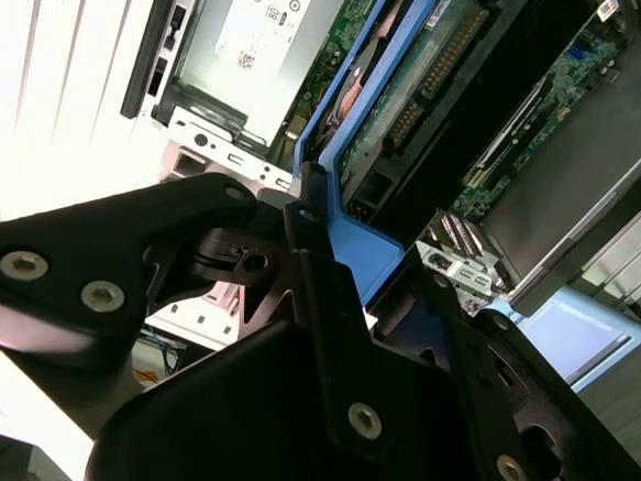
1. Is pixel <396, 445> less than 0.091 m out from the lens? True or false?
true
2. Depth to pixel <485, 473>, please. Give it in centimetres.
7 cm
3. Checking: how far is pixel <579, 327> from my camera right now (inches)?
22 in
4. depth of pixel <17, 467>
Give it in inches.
80 in
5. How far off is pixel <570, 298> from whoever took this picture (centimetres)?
53 cm
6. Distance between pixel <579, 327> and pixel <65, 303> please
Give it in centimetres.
63 cm
